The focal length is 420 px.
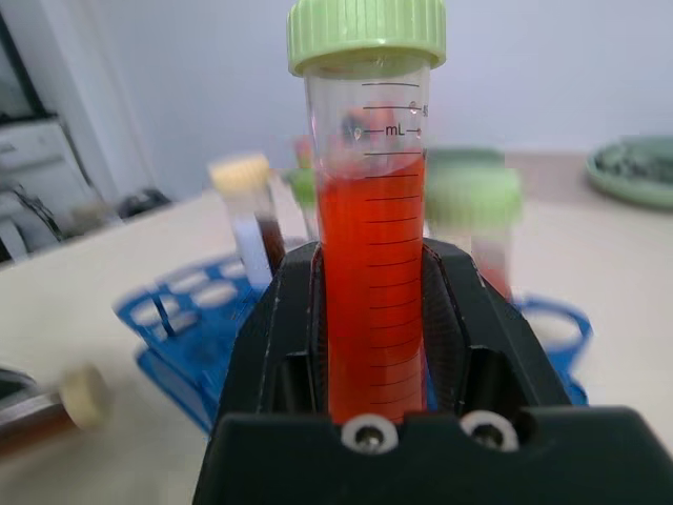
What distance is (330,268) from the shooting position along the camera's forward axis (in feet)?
0.298

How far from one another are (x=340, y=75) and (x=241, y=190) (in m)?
0.154

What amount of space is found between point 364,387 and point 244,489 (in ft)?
0.165

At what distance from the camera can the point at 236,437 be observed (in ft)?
0.188

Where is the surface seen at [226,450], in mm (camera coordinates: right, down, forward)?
(-14, 27, 56)

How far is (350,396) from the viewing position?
0.098 m

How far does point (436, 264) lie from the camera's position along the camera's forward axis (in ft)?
0.282

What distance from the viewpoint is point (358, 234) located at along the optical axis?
0.085 meters

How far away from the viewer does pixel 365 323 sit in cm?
9.1

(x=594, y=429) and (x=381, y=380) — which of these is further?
(x=381, y=380)

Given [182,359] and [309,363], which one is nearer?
[309,363]

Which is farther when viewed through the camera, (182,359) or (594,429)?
(182,359)

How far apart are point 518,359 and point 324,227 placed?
4.6 cm

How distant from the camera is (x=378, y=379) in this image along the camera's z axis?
0.096 meters

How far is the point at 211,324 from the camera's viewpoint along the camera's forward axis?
0.730 ft

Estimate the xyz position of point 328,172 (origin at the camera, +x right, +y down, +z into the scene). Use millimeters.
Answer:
(-1, -16, 84)

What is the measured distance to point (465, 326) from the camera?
0.066m

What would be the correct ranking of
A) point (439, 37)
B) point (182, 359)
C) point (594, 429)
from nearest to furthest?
point (594, 429) → point (439, 37) → point (182, 359)

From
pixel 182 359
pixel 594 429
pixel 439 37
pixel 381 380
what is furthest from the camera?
pixel 182 359

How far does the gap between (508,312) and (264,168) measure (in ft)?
0.598

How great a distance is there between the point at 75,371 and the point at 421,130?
232 mm

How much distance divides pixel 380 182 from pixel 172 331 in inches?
7.35

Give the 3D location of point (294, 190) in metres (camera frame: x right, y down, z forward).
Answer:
(-0.016, -0.025, 0.169)
